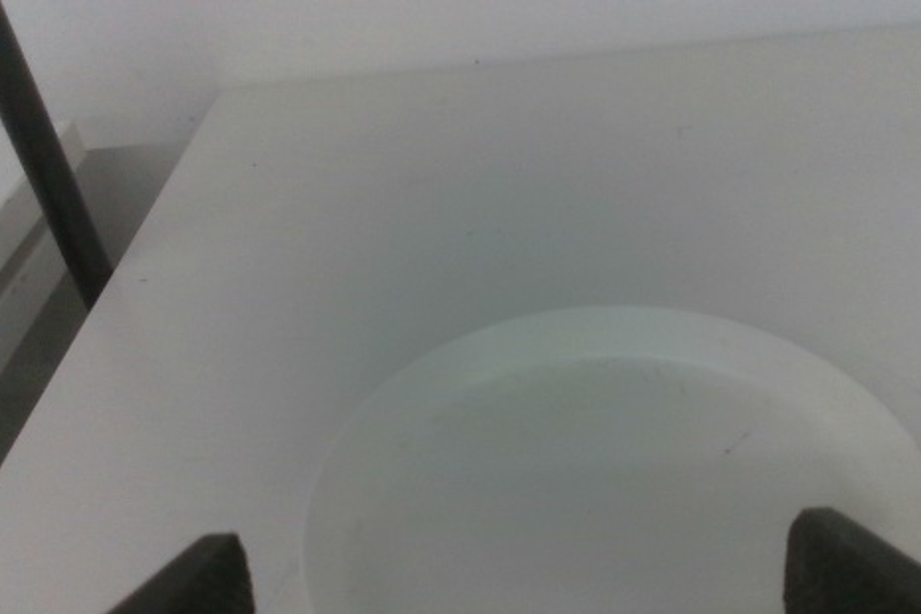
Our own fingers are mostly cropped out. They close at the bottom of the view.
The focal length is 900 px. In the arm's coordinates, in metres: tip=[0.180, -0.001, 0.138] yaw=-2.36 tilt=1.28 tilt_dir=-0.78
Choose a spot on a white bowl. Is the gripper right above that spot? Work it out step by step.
White bowl: at (624, 517)
Spot straight below the gripper: below the image
Error right in the image: about 0.031 m
Error up in the image: about 0.113 m
Image right, in the arm's axes = (cos(yaw), sin(yaw)) = (cos(-2.36), sin(-2.36)) = (-0.710, -0.704)
Image up, in the arm's axes = (-sin(yaw), cos(yaw)) = (0.704, -0.710)
Move = error right * image right + error up * image up = 0.031 * (-0.710, -0.704) + 0.113 * (0.704, -0.710) = (0.058, -0.102) m
Goal = tip + move = (0.180, -0.001) + (0.058, -0.102) = (0.238, -0.103) m
Length of the move = sqrt(0.058^2 + (-0.102)^2) = 0.117 m
Lined up (within 0.02 m)? 0.117 >= 0.02, so no
